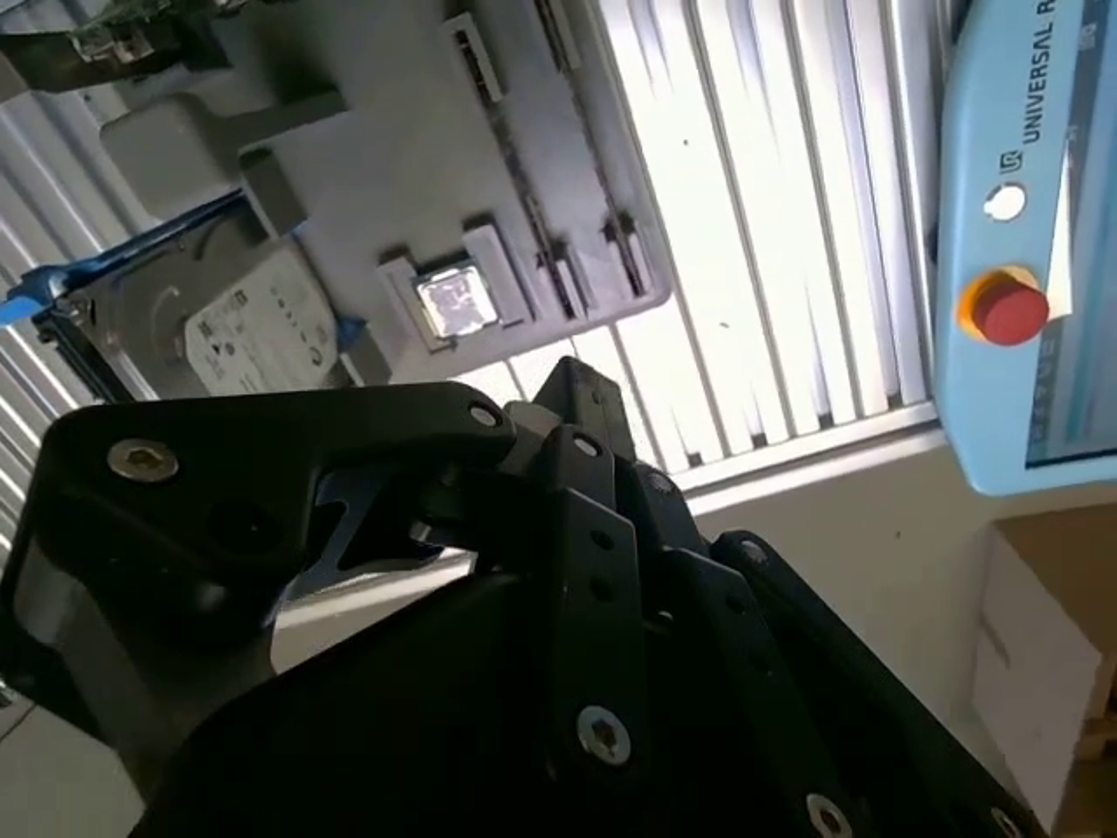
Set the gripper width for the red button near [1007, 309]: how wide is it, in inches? 1.2 inches
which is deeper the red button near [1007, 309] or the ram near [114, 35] the red button
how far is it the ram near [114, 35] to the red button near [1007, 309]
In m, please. 0.378 meters
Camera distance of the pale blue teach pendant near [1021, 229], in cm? 31.2 centimeters
